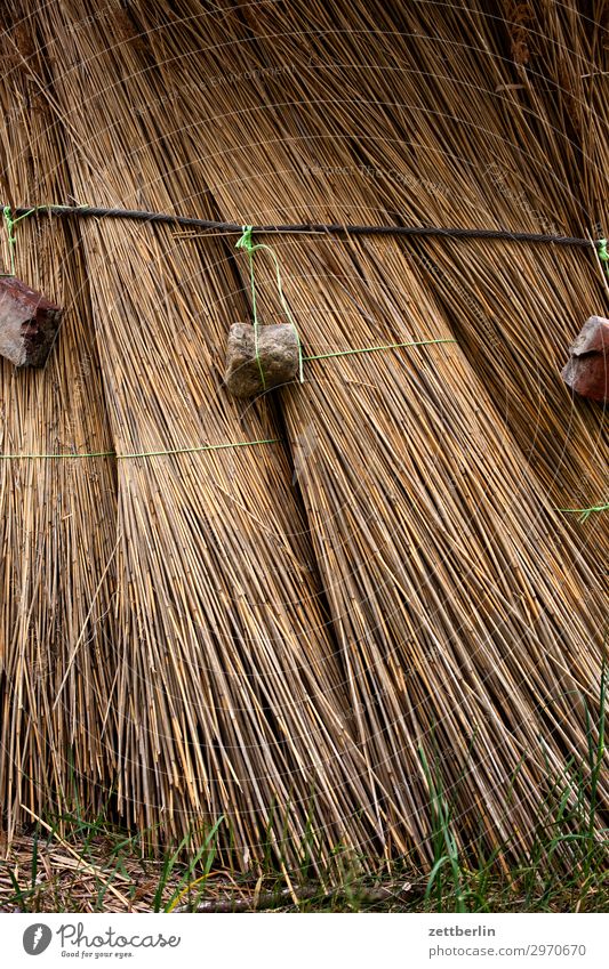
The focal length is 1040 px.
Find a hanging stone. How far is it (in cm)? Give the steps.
Location: (266, 360)
Opposite edges: (225, 384), (295, 332)
Span in the image = sqrt((295 - 225)**2 + (384 - 332)**2) = 87 px
True span ~ 16.0 cm
Distance = focal length * true span / span in the image = 1040 * 16.0 / 87 = 191.3 cm
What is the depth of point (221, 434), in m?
1.963
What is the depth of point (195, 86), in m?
2.080
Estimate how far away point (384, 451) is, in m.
1.913
